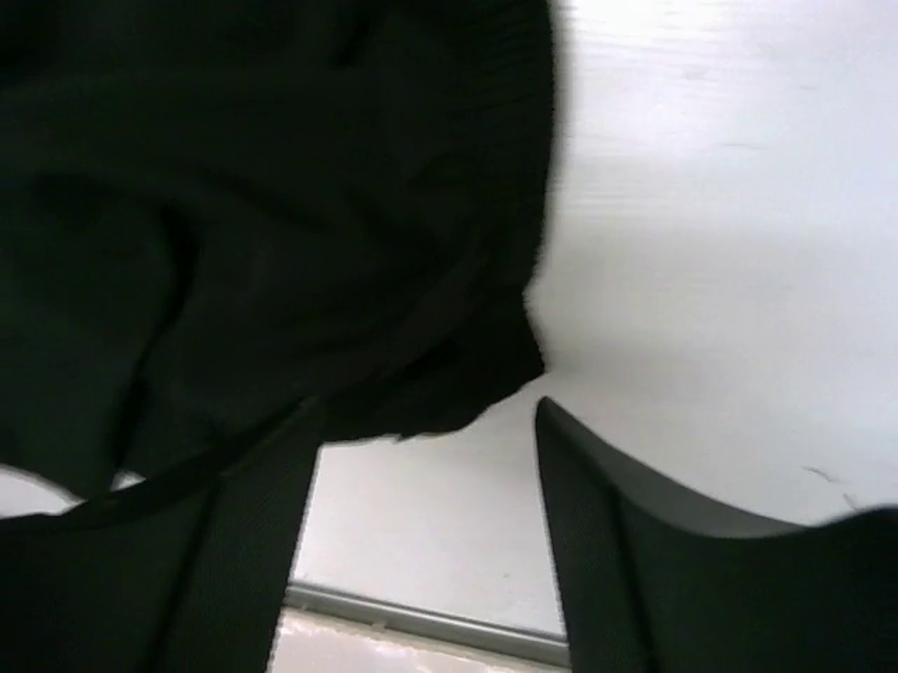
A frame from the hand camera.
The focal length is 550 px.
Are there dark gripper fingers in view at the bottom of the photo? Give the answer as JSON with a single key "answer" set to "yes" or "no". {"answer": "yes"}
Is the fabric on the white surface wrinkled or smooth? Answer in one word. Wrinkled
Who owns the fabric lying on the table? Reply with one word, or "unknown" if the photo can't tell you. Unknown
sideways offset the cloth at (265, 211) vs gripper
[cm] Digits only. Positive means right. -7.7
